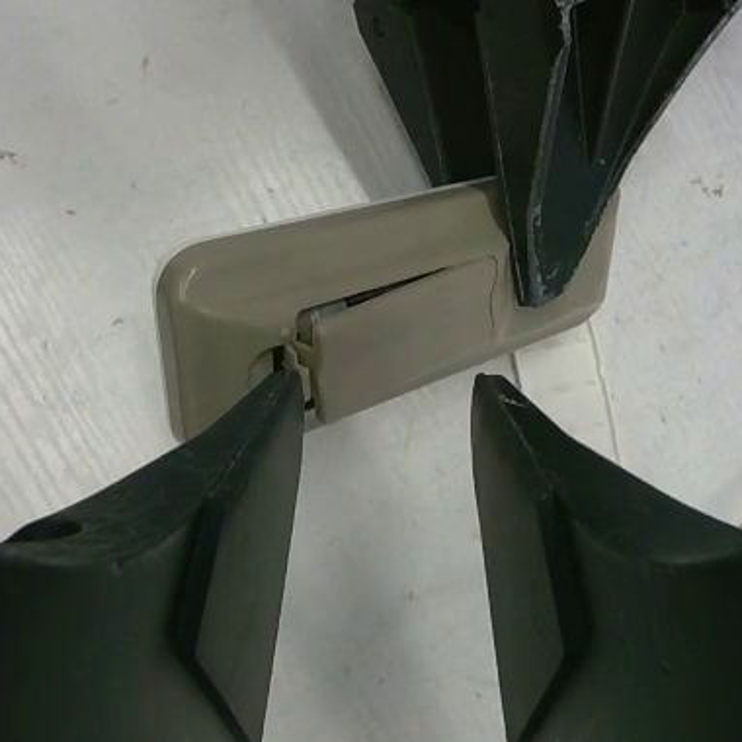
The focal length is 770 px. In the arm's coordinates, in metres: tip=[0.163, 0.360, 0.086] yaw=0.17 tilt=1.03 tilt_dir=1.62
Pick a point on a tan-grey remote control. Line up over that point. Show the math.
Tan-grey remote control: pixel (366, 288)
Going straight down, the gripper lands at: (366, 393)
Error right in the picture ~ -0.002 m
Error up in the picture ~ 0.022 m
Picture right, in the arm's axes = (cos(yaw), sin(yaw)) = (cos(0.17), sin(0.17)) = (0.986, 0.169)
Picture up, in the arm's axes = (-sin(yaw), cos(yaw)) = (-0.169, 0.986)
Move = error right * picture right + error up * picture up = -0.002 * (0.986, 0.169) + 0.022 * (-0.169, 0.986) = (-0.006, 0.021) m
New position = tip + move = (0.163, 0.360) + (-0.006, 0.021) = (0.157, 0.381) m
Length of the move = sqrt((-0.006)**2 + 0.021**2) = 0.022 m
Lined up to begin with (within 0.02 m)? 0.022 >= 0.02, so no
